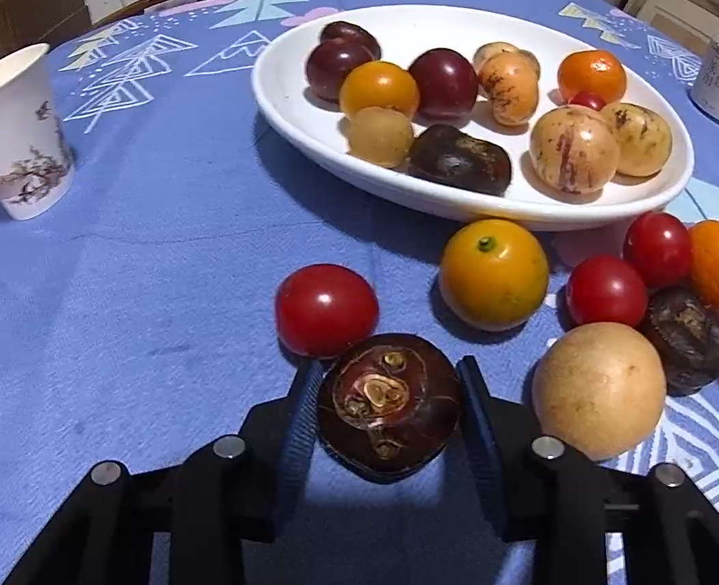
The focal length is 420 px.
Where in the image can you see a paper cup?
(9,133)

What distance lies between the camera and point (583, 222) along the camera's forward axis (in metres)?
0.134

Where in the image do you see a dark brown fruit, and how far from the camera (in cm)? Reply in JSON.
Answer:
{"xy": [386, 406], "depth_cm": 10.4}

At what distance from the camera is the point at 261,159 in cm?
20.4

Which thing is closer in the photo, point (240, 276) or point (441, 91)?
point (240, 276)

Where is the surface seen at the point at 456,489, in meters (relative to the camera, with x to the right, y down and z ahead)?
(0.028, 0.059, 0.113)

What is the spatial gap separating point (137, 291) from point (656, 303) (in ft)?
0.668

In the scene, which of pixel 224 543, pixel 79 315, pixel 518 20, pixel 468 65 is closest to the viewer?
pixel 224 543

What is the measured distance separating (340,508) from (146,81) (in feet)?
1.088

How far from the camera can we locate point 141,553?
6.3 cm

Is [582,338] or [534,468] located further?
[582,338]

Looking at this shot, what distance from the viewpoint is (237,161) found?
0.204m

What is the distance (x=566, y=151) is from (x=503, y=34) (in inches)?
7.57

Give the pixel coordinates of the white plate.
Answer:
(284, 103)

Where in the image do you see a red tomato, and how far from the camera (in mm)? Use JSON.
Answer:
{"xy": [326, 309], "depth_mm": 119}

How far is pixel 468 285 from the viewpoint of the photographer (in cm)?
12.5

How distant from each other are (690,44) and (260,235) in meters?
1.432

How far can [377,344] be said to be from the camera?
0.116 m

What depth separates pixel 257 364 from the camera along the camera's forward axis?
137mm

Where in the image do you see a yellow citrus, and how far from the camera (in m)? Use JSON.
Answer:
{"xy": [492, 274], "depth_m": 0.121}

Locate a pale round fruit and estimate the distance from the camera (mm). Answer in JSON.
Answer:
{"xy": [598, 389], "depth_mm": 101}

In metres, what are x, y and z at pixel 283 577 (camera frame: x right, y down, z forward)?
(-0.023, 0.080, 0.097)

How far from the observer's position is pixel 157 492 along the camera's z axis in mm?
73
